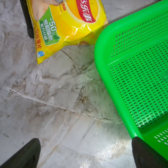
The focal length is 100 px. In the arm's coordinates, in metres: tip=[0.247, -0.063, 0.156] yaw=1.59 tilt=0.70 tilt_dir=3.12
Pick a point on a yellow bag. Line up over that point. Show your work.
Yellow bag: pixel (69, 24)
Going straight down, the gripper lands at: (83, 124)
Error right in the picture ~ -0.031 m
Error up in the picture ~ 0.191 m
Picture right, in the arm's axes = (cos(yaw), sin(yaw)) = (cos(1.59), sin(1.59)) = (-0.019, 1.000)
Picture up, in the arm's axes = (-sin(yaw), cos(yaw)) = (-1.000, -0.019)
Move = error right * picture right + error up * picture up = -0.031 * (-0.019, 1.000) + 0.191 * (-1.000, -0.019) = (-0.190, -0.035) m
New position = tip + move = (0.247, -0.063) + (-0.190, -0.035) = (0.057, -0.098) m
Distance to move = sqrt((-0.190)**2 + (-0.035)**2) = 0.193 m
Lined up before the move (within 0.02 m)? 0.193 >= 0.02, so no
